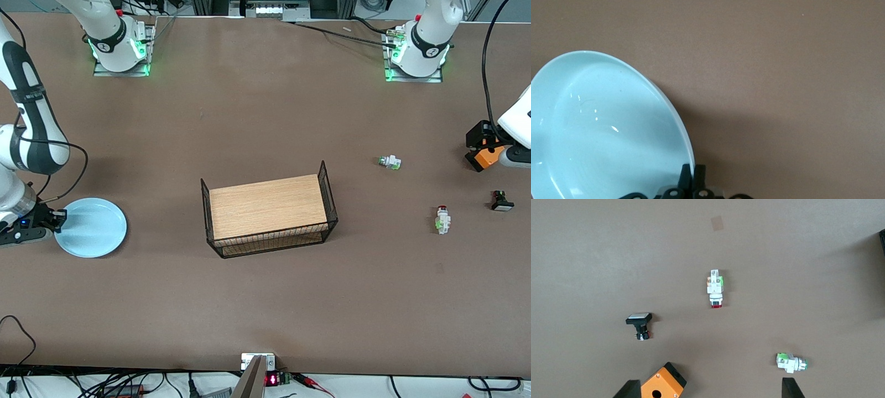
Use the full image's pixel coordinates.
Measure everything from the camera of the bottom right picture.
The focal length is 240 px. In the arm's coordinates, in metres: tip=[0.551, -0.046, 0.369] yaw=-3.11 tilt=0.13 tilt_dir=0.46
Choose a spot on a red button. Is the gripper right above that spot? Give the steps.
Red button: pixel (714, 290)
Going straight down, the gripper lands at: (744, 297)
Error right in the picture ≈ -0.059 m
Error up in the picture ≈ 0.022 m
Picture right, in the arm's axes = (cos(yaw), sin(yaw)) = (cos(-3.11), sin(-3.11)) = (-1.000, -0.032)
Picture up, in the arm's axes = (-sin(yaw), cos(yaw)) = (0.032, -1.000)
Move = error right × picture right + error up × picture up = -0.059 × (-1.000, -0.032) + 0.022 × (0.032, -1.000) = (0.060, -0.020) m
Target = tip + move = (0.551, -0.046) + (0.060, -0.020) = (0.611, -0.066) m
Length of the move = √(0.060² + (-0.020)²) = 0.063 m
Lined up (within 0.02 m)? 0.063 ≥ 0.02, so no
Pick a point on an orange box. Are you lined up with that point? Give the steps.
Orange box: pixel (661, 388)
Going straight down, the gripper lands at: (744, 297)
Error right in the picture ≈ -0.177 m
Error up in the picture ≈ -0.192 m
Picture right, in the arm's axes = (cos(yaw), sin(yaw)) = (cos(-3.11), sin(-3.11)) = (-1.000, -0.032)
Picture up, in the arm's axes = (-sin(yaw), cos(yaw)) = (0.032, -1.000)
Move = error right × picture right + error up × picture up = -0.177 × (-1.000, -0.032) + (-0.192) × (0.032, -1.000) = (0.171, 0.198) m
Target = tip + move = (0.551, -0.046) + (0.171, 0.198) = (0.722, 0.152) m
Length of the move = √(0.171² + 0.198²) = 0.262 m
Lined up (within 0.02 m)? 0.262 ≥ 0.02, so no
